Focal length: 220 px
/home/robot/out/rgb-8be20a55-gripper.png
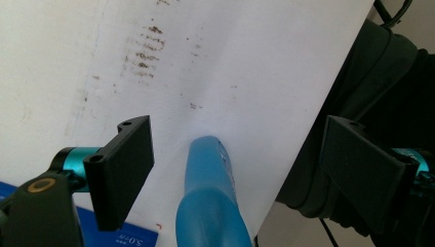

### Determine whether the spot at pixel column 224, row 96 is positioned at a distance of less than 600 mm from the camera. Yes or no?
Yes

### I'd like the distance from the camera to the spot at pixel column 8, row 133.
About 289 mm from the camera.

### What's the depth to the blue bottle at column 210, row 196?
The blue bottle at column 210, row 196 sits about 161 mm away.

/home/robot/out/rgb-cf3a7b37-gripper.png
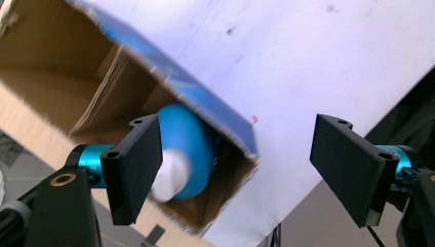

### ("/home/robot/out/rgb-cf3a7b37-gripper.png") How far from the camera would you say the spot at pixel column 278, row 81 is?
Around 334 mm.

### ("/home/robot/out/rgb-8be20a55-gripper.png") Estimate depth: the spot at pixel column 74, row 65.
I'd say 274 mm.

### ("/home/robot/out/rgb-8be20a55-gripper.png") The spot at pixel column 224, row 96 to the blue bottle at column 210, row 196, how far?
It comes to 160 mm.

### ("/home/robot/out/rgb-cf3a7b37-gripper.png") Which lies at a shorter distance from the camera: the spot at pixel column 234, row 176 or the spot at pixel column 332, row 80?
the spot at pixel column 234, row 176

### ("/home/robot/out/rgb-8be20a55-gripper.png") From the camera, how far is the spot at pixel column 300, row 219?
About 1116 mm.

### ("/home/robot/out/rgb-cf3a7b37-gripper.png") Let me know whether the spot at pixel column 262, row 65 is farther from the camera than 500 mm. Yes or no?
No

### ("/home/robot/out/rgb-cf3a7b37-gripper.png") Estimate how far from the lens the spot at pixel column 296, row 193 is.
The spot at pixel column 296, row 193 sits about 361 mm away.

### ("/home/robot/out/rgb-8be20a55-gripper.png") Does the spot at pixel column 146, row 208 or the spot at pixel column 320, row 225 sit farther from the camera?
Looks like the spot at pixel column 320, row 225.

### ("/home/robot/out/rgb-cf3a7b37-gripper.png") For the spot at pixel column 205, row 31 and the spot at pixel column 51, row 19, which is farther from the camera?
I'd go with the spot at pixel column 205, row 31.

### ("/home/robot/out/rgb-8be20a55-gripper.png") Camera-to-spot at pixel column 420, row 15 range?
Approximately 926 mm.

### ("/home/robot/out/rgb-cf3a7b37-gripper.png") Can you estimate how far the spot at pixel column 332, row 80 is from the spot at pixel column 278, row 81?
They're about 77 mm apart.

